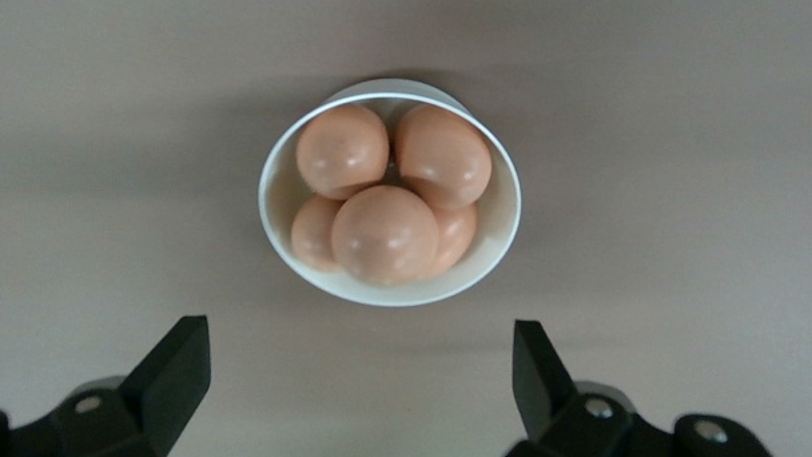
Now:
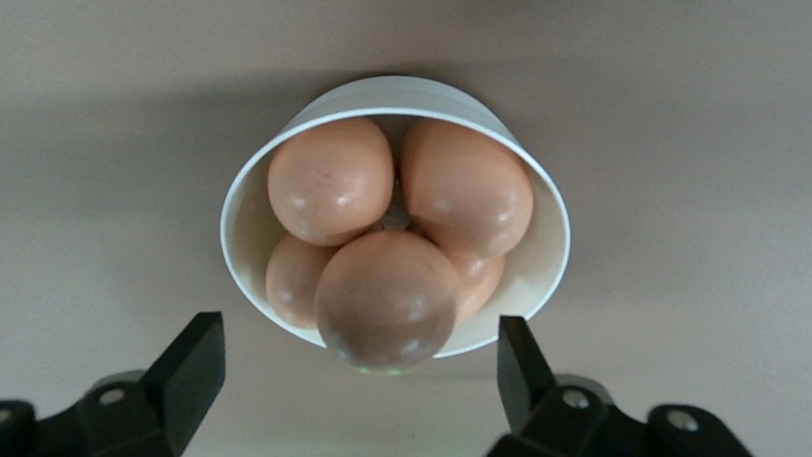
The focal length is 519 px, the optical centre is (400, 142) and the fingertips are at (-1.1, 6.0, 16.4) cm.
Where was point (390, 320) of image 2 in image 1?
[386, 241]
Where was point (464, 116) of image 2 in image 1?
[442, 101]
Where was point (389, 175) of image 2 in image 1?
[385, 146]
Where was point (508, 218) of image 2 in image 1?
[472, 176]
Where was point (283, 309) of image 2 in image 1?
[305, 255]
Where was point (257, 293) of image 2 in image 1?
[285, 246]
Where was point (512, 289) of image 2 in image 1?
[482, 245]
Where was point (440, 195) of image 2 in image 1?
[422, 158]
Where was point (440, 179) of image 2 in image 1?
[422, 147]
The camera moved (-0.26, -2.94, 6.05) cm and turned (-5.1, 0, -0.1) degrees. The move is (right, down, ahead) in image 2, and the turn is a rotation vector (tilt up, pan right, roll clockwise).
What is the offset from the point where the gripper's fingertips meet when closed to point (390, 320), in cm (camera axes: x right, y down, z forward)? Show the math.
In image 1: (386, 241)
Lens distortion: small
Without the rotation = (386, 241) rotated by (5.1, 0, 0.1) degrees = (386, 194)
Shift in y = 194 - 320 = -126 px
Pixels from centre = 194 - 142 = 52 px
Depth = (focal length * move down - pixels from centre * move ahead) / shift = (519 * (-2.94) - 52 * 6.05) / (-126) = (-1525.86 - 314.6) / (-126) = -1840.46 / (-126) = 14.6 cm
Right of the camera = (x - centre x) * depth / focal length = (390 - 400) * 14.6 / 519 = -0.3 cm
Down from the camera = (y - centre y) * depth / focal length = (320 - 142) * 14.6 / 519 = 5.0 cm
Offset = (right, down, depth) - fingertips = (-0.3, 5.0, 14.6) - (-1.1, 6.0, 16.4) = (0.8, -1.0, -1.8) cm
Between the fingers? maybe
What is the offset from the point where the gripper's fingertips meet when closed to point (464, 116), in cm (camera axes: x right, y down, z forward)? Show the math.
In image 1: (442, 101)
Lens distortion: small
Without the rotation = (442, 101) rotated by (5.1, 0, 0.1) degrees = (443, 54)
Shift in y = 54 - 116 = -62 px
Pixels from centre = 54 - 142 = -88 px
Depth = (focal length * move down - pixels from centre * move ahead) / shift = (519 * (-2.94) - (-88) * 6.05) / (-62) = (-1525.86 - (-532.4)) / (-62) = -993.46 / (-62) = 16.0 cm
Right of the camera = (x - centre x) * depth / focal length = (464 - 400) * 16.0 / 519 = 2.0 cm
Down from the camera = (y - centre y) * depth / focal length = (116 - 142) * 16.0 / 519 = -0.8 cm
Offset = (right, down, depth) - fingertips = (2.0, -0.8, 16.0) - (-1.1, 6.0, 16.4) = (3.1, -6.8, -0.4) cm
Between the fingers? no
